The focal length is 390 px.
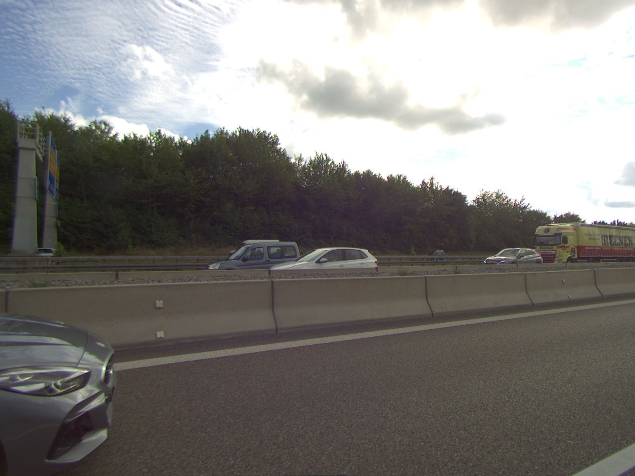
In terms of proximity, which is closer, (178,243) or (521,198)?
(178,243)

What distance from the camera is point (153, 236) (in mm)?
44189

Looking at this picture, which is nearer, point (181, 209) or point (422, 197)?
point (181, 209)

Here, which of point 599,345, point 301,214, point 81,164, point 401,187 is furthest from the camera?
point 401,187

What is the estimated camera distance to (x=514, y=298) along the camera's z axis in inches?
378

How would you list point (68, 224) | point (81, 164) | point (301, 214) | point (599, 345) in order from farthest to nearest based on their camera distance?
point (301, 214)
point (81, 164)
point (68, 224)
point (599, 345)

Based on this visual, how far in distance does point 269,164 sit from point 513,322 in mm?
48590

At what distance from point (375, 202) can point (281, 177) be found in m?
15.1

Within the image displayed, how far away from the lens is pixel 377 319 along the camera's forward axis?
7269 mm

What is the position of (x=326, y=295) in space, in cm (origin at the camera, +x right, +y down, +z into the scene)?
(16, 100, 705)

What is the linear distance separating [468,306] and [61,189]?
49.5 m

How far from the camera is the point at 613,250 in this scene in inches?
1505

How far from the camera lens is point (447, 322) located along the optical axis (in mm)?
7068

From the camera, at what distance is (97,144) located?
4705 cm

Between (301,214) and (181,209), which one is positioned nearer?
(181,209)

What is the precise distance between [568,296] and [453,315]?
517 centimetres

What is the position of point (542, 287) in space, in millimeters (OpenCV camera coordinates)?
(6030, 1281, 10361)

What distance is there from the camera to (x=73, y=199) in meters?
43.1

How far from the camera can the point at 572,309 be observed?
877cm

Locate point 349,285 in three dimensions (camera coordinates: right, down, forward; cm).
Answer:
(60, 87, 735)

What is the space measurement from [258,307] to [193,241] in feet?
139

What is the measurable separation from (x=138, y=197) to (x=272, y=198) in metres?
19.4

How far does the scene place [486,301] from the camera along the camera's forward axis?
905cm
